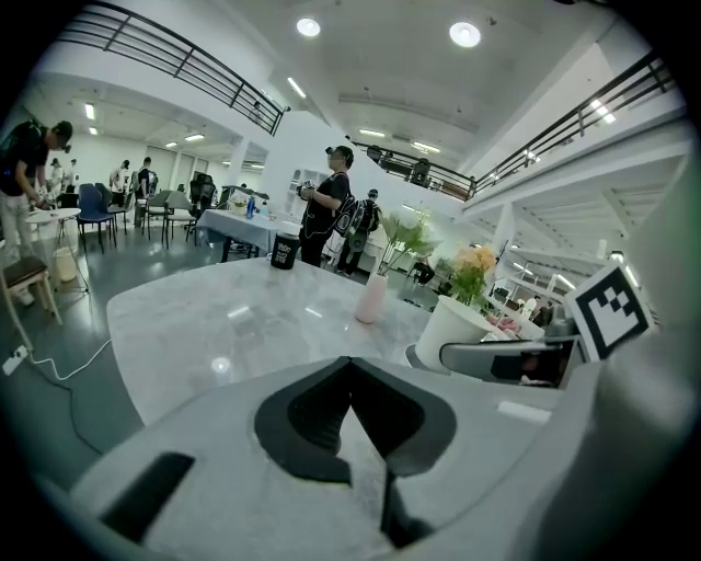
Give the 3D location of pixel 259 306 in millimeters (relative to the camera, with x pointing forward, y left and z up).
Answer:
(321, 194, -63)

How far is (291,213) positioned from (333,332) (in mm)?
3894

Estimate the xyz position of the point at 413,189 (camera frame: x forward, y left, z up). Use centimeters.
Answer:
(430.9, -180.8, 253.4)

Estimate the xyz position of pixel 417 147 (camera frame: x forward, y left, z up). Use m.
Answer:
(5.340, -2.656, 5.136)

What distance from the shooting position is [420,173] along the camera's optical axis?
4339 millimetres

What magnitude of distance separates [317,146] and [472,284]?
4.30 meters

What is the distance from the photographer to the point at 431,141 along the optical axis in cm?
502.5

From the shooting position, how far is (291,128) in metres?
3.18

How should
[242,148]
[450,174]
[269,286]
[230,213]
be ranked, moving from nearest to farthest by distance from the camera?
[269,286], [230,213], [242,148], [450,174]

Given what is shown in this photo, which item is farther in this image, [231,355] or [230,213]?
[230,213]

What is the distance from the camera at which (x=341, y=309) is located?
1.427 ft

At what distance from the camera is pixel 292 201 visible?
3559 millimetres

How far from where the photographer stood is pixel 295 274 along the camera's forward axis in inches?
21.51

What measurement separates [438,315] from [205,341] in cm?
31.5

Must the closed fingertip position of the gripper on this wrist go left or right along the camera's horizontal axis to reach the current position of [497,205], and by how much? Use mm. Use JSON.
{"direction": "right", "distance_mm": 2744}

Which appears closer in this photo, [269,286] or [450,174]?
[269,286]

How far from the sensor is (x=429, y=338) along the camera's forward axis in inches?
6.47

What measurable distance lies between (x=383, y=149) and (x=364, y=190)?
246.4 cm

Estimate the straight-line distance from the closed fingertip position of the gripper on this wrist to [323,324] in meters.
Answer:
0.25

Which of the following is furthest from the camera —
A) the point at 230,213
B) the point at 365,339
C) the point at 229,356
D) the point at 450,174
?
the point at 450,174

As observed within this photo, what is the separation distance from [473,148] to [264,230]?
7008mm

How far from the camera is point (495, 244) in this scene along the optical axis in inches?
86.53

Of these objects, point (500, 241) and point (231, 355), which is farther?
point (500, 241)

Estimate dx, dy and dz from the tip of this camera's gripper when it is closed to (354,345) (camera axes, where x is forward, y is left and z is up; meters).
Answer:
(0.203, 0.001, -0.084)

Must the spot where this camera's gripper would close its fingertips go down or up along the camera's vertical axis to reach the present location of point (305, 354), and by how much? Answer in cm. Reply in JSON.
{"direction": "down", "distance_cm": 7.4}

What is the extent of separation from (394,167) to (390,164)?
0.15 meters

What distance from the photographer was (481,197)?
2.99 metres
